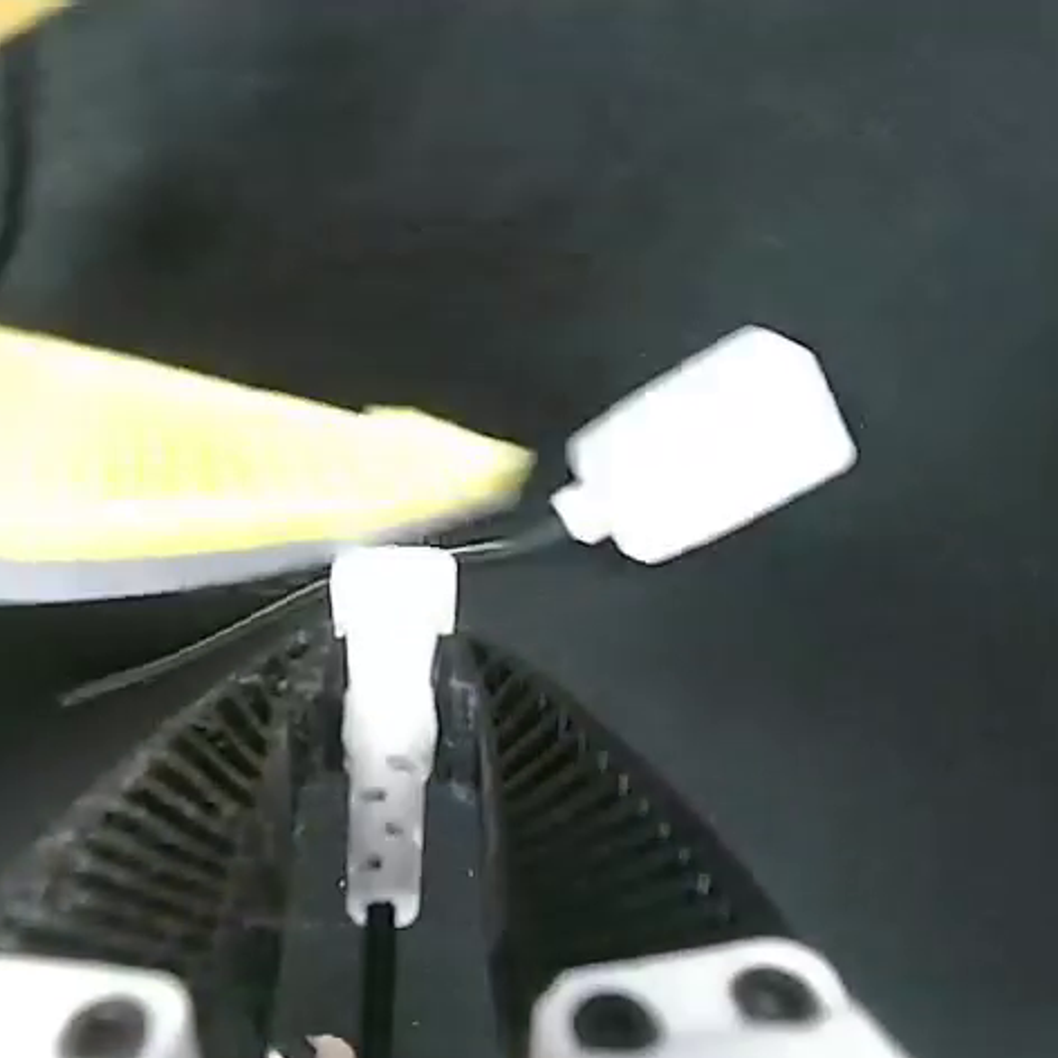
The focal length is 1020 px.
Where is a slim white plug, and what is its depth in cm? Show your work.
Position in the image: (393, 740)
Edge pixels: (393, 548), (393, 906)
Apparent span = 906 − 548 = 358 px
Physical span ≈ 4.6 cm
Depth = focal length × physical span ÷ apparent span = 1020 × 4.6 ÷ 358 = 13.1 cm
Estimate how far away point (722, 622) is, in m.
0.24
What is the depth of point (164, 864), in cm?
9.1
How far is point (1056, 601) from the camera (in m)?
0.24
